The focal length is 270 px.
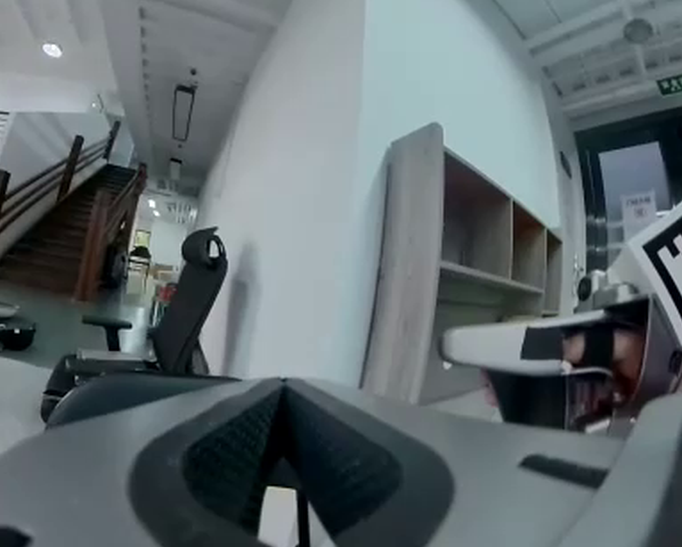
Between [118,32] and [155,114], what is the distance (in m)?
1.464

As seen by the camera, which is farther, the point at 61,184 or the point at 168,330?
the point at 61,184

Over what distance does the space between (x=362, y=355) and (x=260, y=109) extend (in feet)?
4.815

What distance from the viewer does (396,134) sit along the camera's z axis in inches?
22.41

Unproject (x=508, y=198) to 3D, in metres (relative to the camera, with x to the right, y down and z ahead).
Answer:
(0.415, -0.173, 0.618)

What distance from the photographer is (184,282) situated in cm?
106.3

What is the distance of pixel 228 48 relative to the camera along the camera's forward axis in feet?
5.403

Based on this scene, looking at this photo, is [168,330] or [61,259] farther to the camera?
[61,259]

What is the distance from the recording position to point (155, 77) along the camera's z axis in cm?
184.6

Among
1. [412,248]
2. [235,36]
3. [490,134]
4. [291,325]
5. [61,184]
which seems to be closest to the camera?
[412,248]

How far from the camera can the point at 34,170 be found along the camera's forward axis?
1889 mm

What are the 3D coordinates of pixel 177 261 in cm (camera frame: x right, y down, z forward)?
(-310.9, -20.5, 451.6)

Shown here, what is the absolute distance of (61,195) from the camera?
8.708 ft

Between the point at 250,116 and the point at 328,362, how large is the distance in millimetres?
1707

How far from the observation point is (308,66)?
0.810 metres

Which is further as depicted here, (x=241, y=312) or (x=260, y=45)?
(x=260, y=45)

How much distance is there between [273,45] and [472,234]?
5.822ft

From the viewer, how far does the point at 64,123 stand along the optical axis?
227.2 cm

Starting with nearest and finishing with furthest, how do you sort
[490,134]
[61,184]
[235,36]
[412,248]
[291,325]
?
1. [412,248]
2. [291,325]
3. [490,134]
4. [235,36]
5. [61,184]

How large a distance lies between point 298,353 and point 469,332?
0.508 m

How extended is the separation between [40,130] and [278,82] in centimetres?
355.6

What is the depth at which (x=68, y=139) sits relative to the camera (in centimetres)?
248.7

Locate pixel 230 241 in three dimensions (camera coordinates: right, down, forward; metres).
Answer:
(-0.623, -0.180, 1.431)
